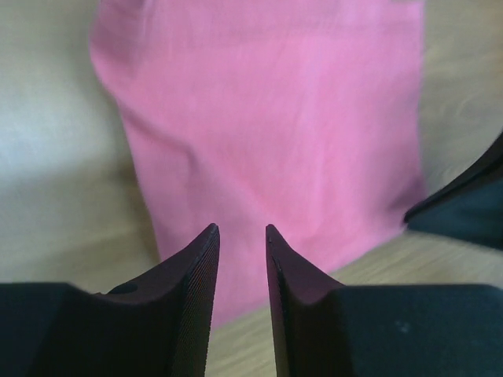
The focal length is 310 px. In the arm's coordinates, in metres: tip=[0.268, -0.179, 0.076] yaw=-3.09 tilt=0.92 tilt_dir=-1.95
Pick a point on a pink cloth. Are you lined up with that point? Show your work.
Pink cloth: pixel (269, 110)
Where the gripper would land, going straight down: (201, 216)
Error right in the picture ≈ 0.048 m
Error up in the picture ≈ 0.072 m
Picture right, in the arm's axes = (cos(yaw), sin(yaw)) = (cos(-3.09), sin(-3.09)) = (-0.999, -0.052)
Picture up, in the arm's axes = (-sin(yaw), cos(yaw)) = (0.052, -0.999)
Move = error right × picture right + error up × picture up = 0.048 × (-0.999, -0.052) + 0.072 × (0.052, -0.999) = (-0.044, -0.074) m
New position = tip + move = (0.268, -0.179) + (-0.044, -0.074) = (0.224, -0.253) m
Distance to move = √((-0.044)² + (-0.074)²) = 0.086 m
Lined up (within 0.02 m)? 0.086 ≥ 0.02, so no
